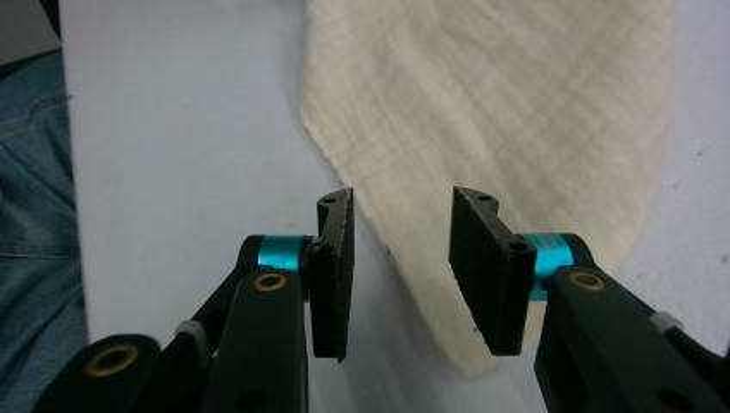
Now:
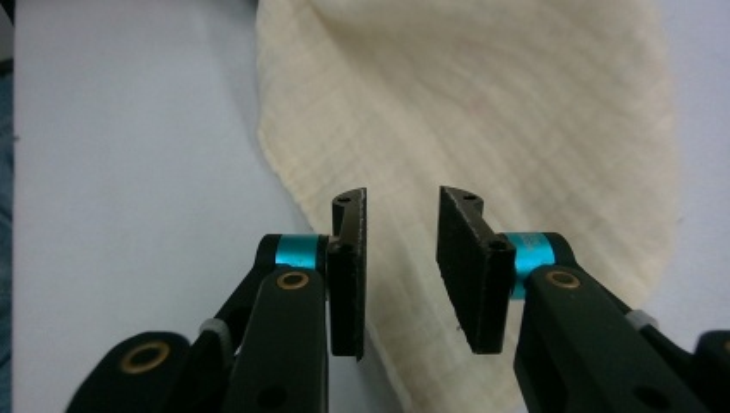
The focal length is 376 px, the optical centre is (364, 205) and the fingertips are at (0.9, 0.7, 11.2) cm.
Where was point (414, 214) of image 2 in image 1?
[440, 166]
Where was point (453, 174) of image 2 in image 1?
[479, 123]
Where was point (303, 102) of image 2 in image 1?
[335, 59]
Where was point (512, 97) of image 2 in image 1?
[540, 35]
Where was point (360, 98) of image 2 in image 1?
[387, 53]
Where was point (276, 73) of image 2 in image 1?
[313, 31]
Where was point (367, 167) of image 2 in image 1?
[393, 123]
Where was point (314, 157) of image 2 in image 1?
[343, 114]
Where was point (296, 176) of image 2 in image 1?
[326, 132]
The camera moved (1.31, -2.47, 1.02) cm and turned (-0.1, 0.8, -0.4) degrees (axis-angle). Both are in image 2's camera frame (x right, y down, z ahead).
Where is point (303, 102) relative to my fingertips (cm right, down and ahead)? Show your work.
In image 1: (335, 59)
Lens distortion: small
With the camera's turn undone = (335, 59) rotated by (0.1, -0.8, 0.4) degrees = (331, 58)
Parallax in y = 58 - 102 = -44 px
Pixels from centre = 58 - 205 = -147 px
Depth = (focal length * move down - pixels from centre * move ahead) / parallax = (376 * (-2.47) - (-147) * 1.02) / (-44) = (-928.72 - (-149.94)) / (-44) = -778.78 / (-44) = 17.7 cm
Right of the camera = (x - centre x) * depth / focal length = (303 - 364) * 17.7 / 376 = -2.9 cm
Down from the camera = (y - centre y) * depth / focal length = (102 - 205) * 17.7 / 376 = -4.8 cm
Offset = (right, down, depth) - fingertips = (-2.9, -4.8, 17.7) - (0.9, 0.7, 11.2) = (-3.8, -5.5, 6.5) cm
Between the fingers? no
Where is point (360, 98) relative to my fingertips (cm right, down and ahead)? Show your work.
In image 1: (387, 53)
Lens distortion: small
With the camera's turn undone = (387, 53) rotated by (0.1, -0.8, 0.4) degrees = (383, 53)
Parallax in y = 53 - 98 = -45 px
Pixels from centre = 53 - 205 = -152 px
Depth = (focal length * move down - pixels from centre * move ahead) / parallax = (376 * (-2.47) - (-152) * 1.02) / (-45) = (-928.72 - (-155.04)) / (-45) = -773.68 / (-45) = 17.2 cm
Right of the camera = (x - centre x) * depth / focal length = (360 - 364) * 17.2 / 376 = -0.2 cm
Down from the camera = (y - centre y) * depth / focal length = (98 - 205) * 17.2 / 376 = -4.9 cm
Offset = (right, down, depth) - fingertips = (-0.2, -4.9, 17.2) - (0.9, 0.7, 11.2) = (-1.1, -5.6, 6.0) cm
Between the fingers? no
